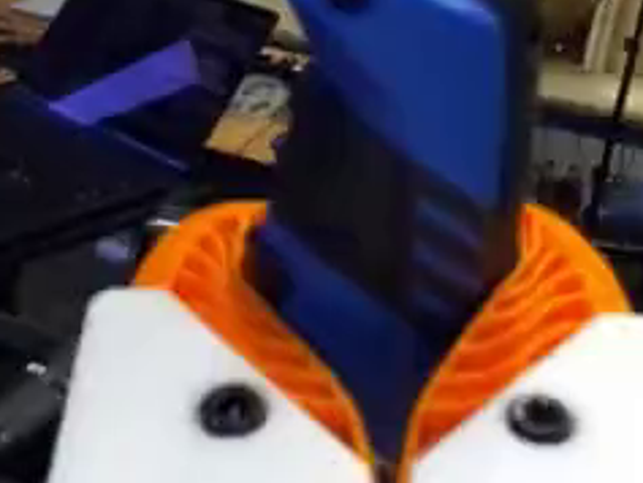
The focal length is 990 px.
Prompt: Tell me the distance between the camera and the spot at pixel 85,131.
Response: 108.6 centimetres, roughly.

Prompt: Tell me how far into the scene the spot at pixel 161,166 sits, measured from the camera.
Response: Somewhere near 102.8 centimetres.

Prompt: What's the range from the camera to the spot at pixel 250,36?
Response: Close to 104.8 centimetres.

